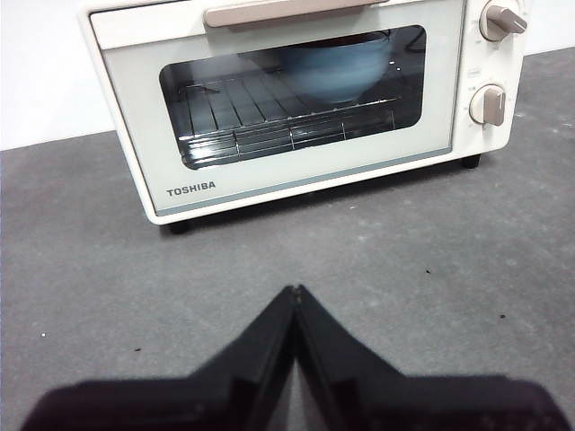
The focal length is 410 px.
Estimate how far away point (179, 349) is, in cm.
27.7
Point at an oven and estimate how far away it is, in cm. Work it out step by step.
Location: (297, 98)
Edge pixels: (113, 117), (512, 117)
Apparent span = 512 - 113 = 399 px
Real span ≈ 36.9 cm
Distance from the camera = focal length × real span / apparent span = 410 × 36.9 / 399 = 37.9 cm
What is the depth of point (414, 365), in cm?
24.7
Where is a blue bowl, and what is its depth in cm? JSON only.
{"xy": [334, 68], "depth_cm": 34.4}
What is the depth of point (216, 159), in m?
0.358
